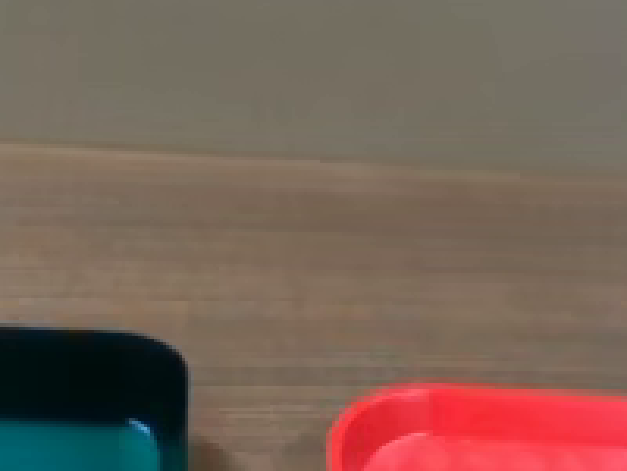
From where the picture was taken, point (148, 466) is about 35.9 centimetres away.
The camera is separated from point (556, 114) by 63.4 centimetres.
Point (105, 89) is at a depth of 59.7 centimetres.
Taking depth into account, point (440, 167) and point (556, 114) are 7.6 centimetres apart.
